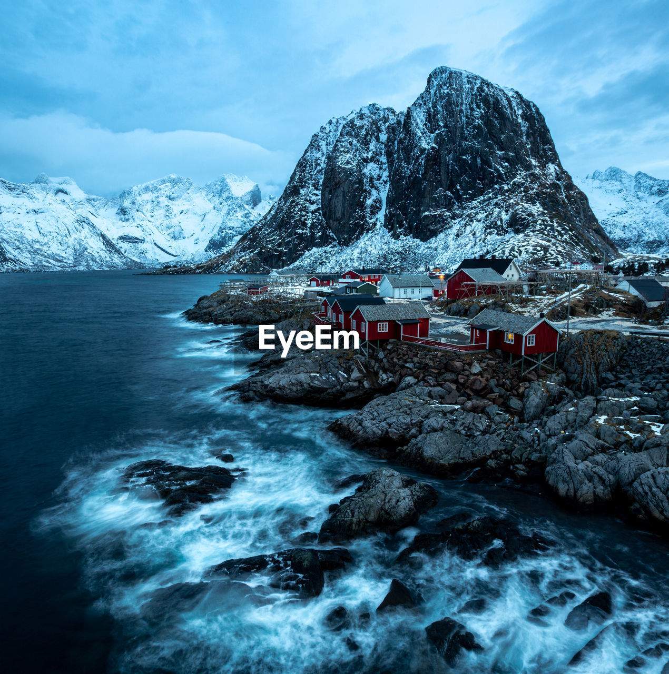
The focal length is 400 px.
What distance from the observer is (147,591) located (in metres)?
15.9

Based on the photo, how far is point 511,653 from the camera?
13.3m

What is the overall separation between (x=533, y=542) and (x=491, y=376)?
16.7 metres

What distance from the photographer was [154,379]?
43.5 metres

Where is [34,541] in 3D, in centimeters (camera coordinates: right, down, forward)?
(-1384, 942, 1858)

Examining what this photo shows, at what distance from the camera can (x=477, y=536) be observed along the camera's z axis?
18.2 metres

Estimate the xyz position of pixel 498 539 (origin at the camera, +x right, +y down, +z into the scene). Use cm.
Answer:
(736, 912, 1812)

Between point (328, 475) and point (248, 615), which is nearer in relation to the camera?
point (248, 615)

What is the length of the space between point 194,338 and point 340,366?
34.9 m

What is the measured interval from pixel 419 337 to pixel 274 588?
1112 inches

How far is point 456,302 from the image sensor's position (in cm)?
5950

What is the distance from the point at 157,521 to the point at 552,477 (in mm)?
20377

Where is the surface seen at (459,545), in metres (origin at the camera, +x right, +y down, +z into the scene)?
(5.53, 9.21, 17.80)

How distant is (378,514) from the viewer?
62.8 feet

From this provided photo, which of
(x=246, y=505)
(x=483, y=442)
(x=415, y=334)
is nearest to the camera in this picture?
(x=246, y=505)

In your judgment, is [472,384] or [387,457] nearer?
[387,457]

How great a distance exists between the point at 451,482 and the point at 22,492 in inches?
948

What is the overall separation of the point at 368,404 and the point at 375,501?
1164cm

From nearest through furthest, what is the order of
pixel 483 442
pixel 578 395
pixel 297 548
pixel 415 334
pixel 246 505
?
pixel 297 548, pixel 246 505, pixel 483 442, pixel 578 395, pixel 415 334

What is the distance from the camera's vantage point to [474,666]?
12836mm

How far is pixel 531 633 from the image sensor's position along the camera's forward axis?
13891 mm

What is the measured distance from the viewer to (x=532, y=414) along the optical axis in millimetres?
28484

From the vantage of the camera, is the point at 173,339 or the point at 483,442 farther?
the point at 173,339
